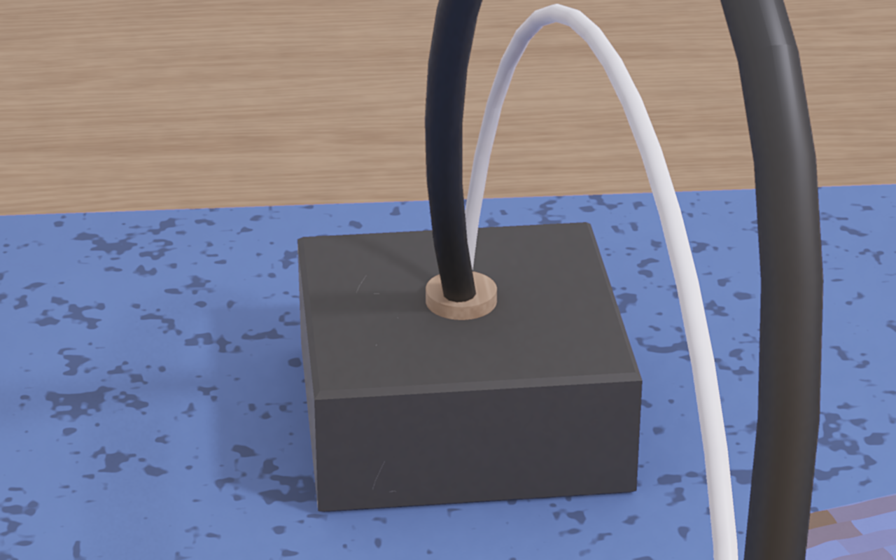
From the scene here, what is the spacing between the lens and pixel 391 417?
0.738 metres

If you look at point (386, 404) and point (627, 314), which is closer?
point (386, 404)

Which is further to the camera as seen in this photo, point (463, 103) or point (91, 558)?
point (91, 558)

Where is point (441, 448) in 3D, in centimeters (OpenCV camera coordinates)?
(-0.2, 5.4, 74.6)

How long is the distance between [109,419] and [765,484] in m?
0.424

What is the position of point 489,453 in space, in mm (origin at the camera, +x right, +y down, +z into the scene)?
(14, 56, 749)

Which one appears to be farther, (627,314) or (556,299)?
(627,314)

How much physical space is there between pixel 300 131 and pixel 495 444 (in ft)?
7.356

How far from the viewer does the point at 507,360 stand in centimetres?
74.8

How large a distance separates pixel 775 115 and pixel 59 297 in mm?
506

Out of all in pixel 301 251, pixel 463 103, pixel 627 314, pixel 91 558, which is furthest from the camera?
pixel 627 314

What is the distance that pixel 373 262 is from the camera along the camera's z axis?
2.630 ft

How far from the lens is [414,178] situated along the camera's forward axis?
2.858 metres

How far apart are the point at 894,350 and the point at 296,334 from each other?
0.718ft

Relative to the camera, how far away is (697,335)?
0.521 metres

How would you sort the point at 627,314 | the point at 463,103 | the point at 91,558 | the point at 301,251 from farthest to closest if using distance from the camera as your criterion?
the point at 627,314
the point at 301,251
the point at 91,558
the point at 463,103

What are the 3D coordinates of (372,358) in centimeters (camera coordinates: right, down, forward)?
(-2.5, 2.6, 74.9)

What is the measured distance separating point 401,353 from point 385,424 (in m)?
0.026

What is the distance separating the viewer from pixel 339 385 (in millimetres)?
735

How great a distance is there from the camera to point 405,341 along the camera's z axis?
75.7cm

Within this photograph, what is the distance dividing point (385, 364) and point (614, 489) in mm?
88

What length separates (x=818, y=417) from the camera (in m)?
0.416

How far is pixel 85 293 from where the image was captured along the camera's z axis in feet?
2.873
